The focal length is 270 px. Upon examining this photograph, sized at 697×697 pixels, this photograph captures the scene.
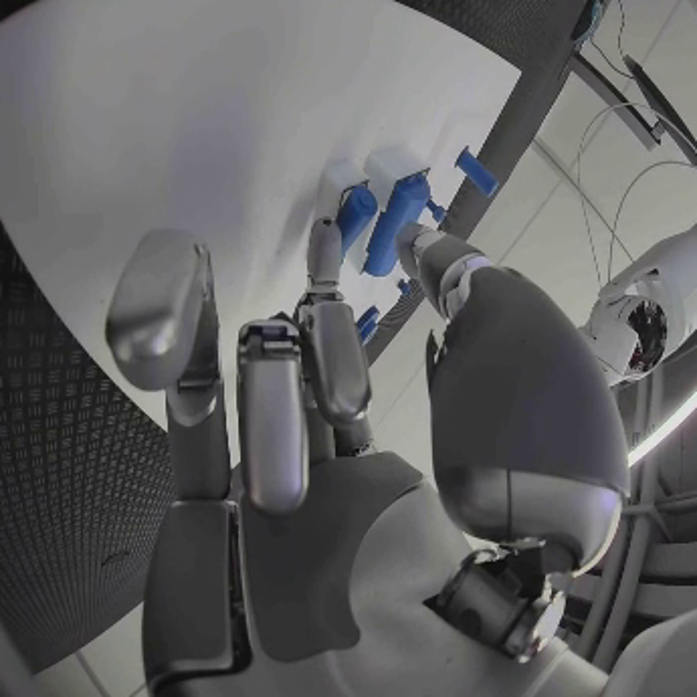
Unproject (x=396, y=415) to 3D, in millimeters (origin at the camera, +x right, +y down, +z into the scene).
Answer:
(288, 327, 1613)

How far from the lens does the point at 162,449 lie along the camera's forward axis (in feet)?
0.540

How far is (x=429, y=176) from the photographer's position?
20.1 cm

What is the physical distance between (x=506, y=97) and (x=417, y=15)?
23.2 cm

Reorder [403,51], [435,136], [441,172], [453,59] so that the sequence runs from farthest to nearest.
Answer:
1. [441,172]
2. [435,136]
3. [453,59]
4. [403,51]

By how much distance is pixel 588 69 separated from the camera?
1.313 ft

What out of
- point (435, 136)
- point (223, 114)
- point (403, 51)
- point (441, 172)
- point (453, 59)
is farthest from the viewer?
point (441, 172)

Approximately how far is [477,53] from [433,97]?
55mm

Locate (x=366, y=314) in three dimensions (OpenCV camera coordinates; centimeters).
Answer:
(2.5, -3.7, 36.7)

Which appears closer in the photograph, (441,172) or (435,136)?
(435,136)

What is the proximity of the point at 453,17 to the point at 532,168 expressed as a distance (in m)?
1.684

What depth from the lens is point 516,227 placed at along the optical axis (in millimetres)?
1464

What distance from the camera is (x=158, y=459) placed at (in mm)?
166

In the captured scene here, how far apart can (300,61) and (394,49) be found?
50mm

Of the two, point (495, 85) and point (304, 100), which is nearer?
point (304, 100)

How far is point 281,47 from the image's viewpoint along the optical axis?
58 mm

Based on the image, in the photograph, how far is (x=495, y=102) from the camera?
8.02 inches

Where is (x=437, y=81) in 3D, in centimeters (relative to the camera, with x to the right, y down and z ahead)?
(5.0, -12.4, 11.9)

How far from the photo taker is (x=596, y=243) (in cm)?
108.5

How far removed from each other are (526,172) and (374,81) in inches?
68.34

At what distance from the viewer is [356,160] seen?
4.78 inches

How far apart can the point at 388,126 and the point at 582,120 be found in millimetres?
1657
